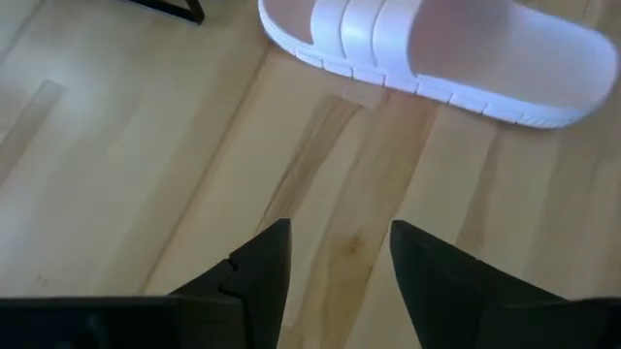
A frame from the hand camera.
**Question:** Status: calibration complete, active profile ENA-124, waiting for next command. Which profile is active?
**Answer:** ENA-124

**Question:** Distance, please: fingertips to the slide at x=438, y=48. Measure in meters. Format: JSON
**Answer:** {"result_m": 0.190}

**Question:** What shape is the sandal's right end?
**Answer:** Rounded

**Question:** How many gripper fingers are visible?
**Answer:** Two

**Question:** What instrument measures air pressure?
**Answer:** A barometer

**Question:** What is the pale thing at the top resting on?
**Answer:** Floor

